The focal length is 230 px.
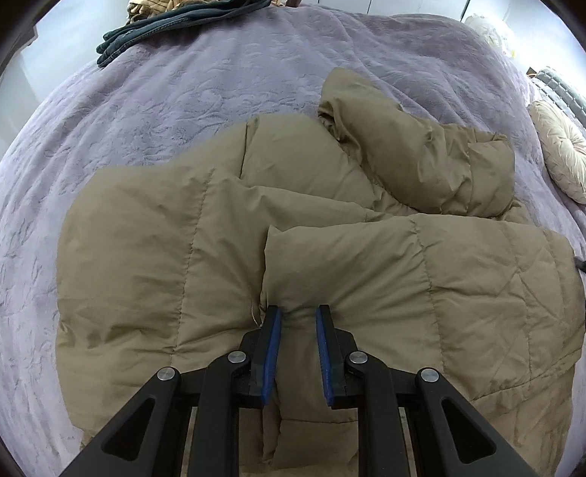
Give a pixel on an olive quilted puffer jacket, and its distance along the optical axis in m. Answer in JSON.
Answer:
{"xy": [153, 267], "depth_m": 0.095}

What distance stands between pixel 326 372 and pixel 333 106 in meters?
0.17

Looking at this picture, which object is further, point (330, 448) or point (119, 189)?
point (119, 189)

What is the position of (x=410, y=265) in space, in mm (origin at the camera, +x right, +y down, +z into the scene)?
(63, 14, 114)

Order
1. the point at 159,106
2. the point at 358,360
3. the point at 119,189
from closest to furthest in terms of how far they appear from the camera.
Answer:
the point at 358,360
the point at 119,189
the point at 159,106

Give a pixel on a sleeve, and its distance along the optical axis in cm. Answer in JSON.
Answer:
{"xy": [417, 156], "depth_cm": 14.2}

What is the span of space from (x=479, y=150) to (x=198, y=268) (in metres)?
0.26

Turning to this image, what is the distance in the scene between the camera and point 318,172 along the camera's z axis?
0.14 m

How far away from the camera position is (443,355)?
96mm

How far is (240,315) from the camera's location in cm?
10.0

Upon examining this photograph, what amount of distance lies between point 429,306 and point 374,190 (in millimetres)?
84

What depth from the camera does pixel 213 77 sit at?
23.8cm

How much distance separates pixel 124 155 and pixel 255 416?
0.760ft

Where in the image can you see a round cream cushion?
(568, 160)

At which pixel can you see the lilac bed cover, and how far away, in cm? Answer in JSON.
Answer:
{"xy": [191, 77], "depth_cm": 23.9}

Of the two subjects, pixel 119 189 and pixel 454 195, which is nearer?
pixel 119 189

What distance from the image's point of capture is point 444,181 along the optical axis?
148 mm

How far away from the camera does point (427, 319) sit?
105 mm

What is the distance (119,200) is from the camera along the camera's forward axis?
10.0 cm

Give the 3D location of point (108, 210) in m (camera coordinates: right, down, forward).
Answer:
(-0.099, -0.017, 0.096)

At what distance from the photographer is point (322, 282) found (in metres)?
0.11
